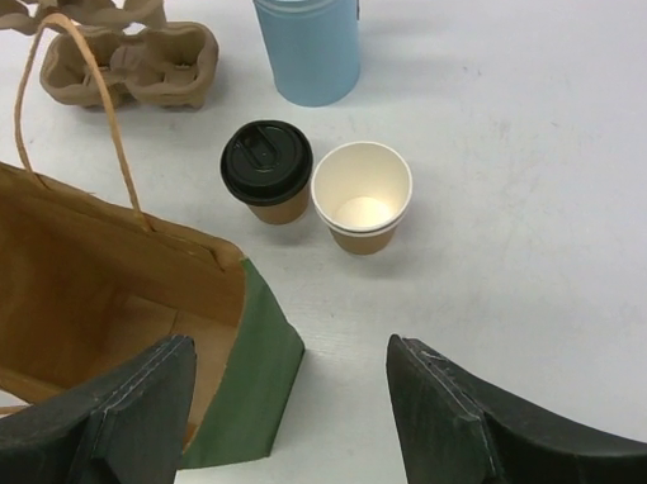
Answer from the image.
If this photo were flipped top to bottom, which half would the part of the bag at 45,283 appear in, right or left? left
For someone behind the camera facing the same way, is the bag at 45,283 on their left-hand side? yes
